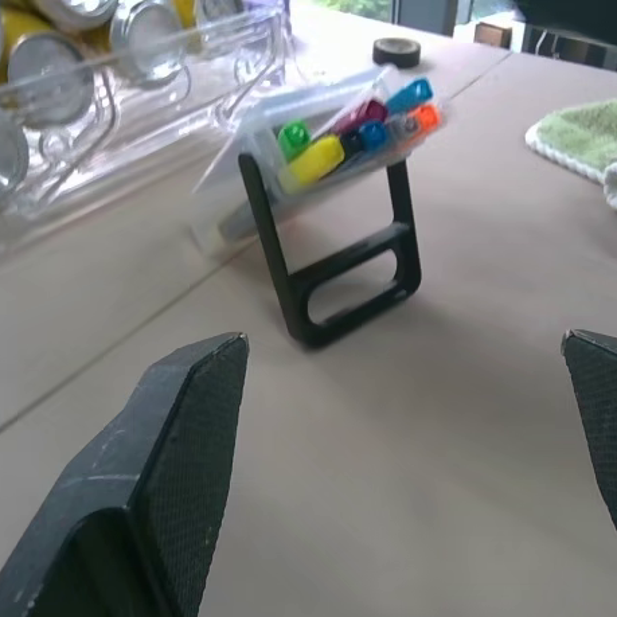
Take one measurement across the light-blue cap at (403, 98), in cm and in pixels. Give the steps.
Real size ≈ 1.9 cm
Endpoints: (385, 108), (430, 86)
Size in the image = √((430 - 385)² + (108 - 86)²) = 50 px
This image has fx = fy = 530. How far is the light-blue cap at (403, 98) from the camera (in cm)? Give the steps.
Distance from the camera = focal length · real size / size in the image = 530 · 1.9 / 50 = 20.1 cm
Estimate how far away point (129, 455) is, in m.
0.062
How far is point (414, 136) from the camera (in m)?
0.212
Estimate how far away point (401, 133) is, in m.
0.208
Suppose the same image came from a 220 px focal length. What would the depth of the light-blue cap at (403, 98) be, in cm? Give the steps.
Distance from the camera = focal length · real size / size in the image = 220 · 1.9 / 50 = 8.4 cm
